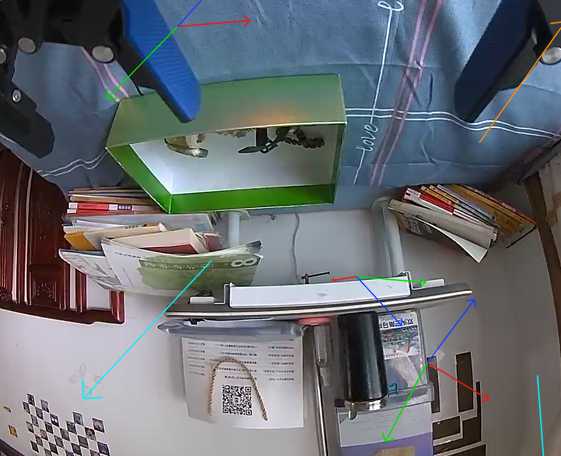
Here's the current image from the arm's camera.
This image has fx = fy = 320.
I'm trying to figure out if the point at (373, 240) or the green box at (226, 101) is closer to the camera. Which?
the green box at (226, 101)

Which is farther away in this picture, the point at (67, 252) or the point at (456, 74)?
the point at (67, 252)

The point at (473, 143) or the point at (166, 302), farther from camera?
the point at (166, 302)

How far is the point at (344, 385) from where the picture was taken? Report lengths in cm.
around 43.9 cm

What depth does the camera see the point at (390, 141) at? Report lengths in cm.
around 44.6 cm

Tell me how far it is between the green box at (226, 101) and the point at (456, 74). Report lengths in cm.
around 27.1 cm

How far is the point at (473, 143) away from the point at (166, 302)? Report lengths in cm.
around 74.3 cm

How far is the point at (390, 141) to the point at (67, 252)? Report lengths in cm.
around 57.1 cm

